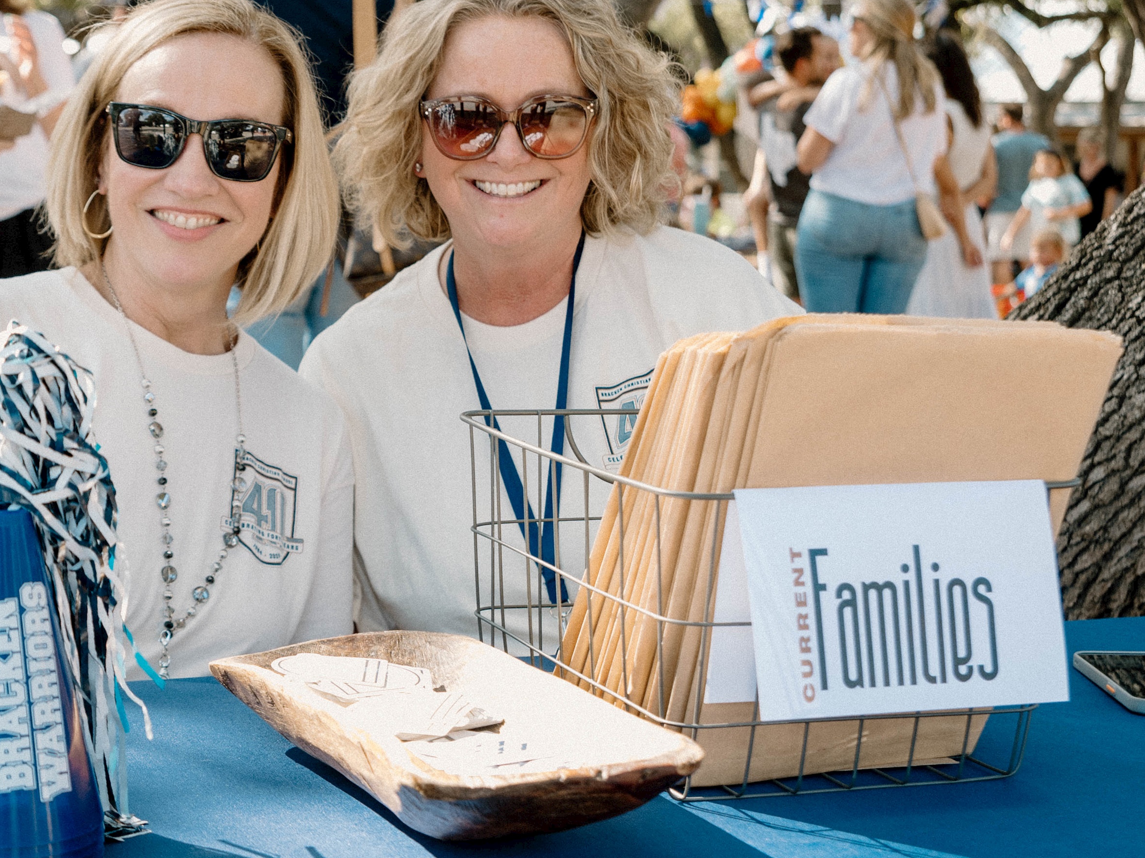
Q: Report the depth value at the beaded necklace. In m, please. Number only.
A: 2.05
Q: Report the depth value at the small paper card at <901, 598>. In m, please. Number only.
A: 1.50
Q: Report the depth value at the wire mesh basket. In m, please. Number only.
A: 1.51
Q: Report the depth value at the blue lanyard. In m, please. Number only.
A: 1.97
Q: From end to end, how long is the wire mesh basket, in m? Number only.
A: 0.40
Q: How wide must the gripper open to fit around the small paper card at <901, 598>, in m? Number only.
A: 0.19
